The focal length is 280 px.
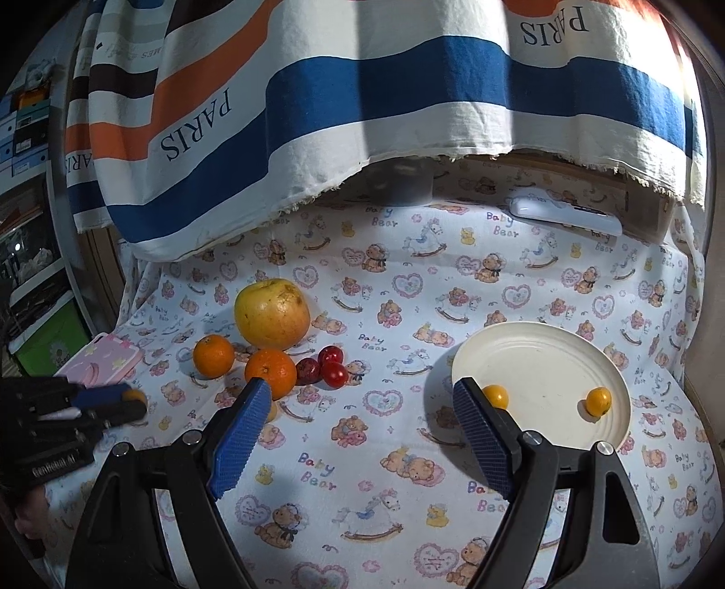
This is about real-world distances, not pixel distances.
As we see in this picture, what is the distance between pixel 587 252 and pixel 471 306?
159mm

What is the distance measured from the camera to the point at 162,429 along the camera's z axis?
0.207 m

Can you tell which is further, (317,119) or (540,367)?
(540,367)

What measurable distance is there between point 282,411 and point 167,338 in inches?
10.86

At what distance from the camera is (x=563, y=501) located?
12.7 centimetres

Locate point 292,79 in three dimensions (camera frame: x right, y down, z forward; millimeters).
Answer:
(-52, -170, 153)

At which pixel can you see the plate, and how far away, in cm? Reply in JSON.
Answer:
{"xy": [565, 344], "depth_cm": 25.9}

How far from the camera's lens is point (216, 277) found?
0.392 metres

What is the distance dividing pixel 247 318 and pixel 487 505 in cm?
28.5

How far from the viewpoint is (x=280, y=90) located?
160mm

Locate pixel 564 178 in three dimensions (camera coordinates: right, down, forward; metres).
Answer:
(0.304, -0.191, 0.304)

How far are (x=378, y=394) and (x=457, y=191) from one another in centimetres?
27.3

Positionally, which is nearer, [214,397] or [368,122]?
[368,122]

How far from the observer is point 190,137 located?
0.826ft

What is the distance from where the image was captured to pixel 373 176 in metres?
0.292

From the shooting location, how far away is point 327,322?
1.171 feet

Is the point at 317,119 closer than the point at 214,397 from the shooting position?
Yes

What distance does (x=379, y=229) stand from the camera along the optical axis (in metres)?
0.295

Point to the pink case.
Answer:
(107, 357)
